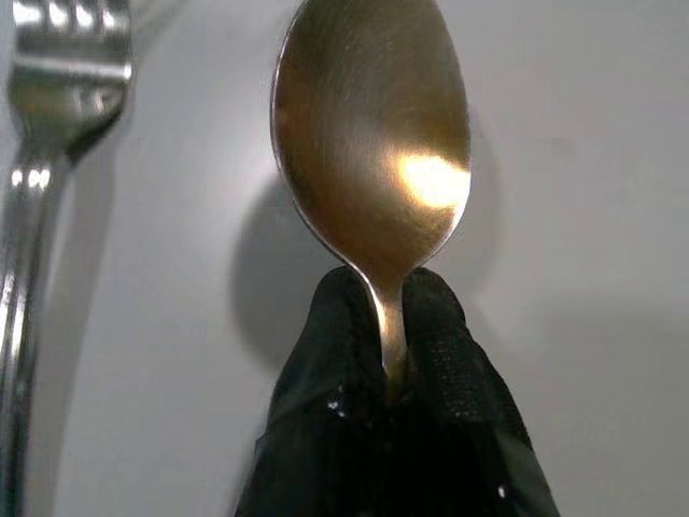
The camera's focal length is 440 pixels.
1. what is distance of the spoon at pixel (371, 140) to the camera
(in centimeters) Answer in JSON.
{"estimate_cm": 9.6}
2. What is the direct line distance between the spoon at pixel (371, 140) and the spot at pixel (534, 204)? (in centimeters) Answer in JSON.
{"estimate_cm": 5.0}
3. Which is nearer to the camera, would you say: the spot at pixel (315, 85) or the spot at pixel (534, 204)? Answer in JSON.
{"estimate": "spot at pixel (315, 85)"}
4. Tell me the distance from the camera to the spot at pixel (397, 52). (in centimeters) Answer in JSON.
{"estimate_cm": 10.0}
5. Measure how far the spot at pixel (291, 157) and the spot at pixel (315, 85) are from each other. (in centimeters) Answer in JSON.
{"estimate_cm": 1.7}
